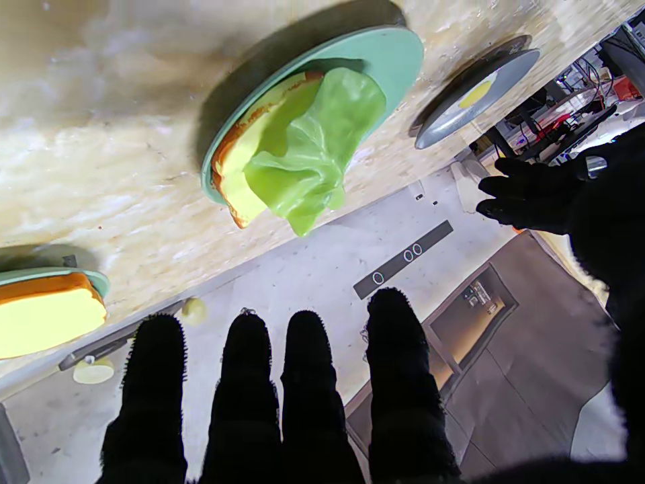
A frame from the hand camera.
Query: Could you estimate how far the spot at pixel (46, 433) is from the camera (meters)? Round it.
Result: around 0.45 m
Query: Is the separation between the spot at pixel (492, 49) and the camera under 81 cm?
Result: yes
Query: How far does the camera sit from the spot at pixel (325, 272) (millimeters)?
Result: around 762 mm
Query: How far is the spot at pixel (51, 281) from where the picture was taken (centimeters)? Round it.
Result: around 26 cm
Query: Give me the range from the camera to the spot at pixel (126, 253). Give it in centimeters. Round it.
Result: around 33 cm
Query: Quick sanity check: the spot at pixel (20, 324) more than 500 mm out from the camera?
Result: no
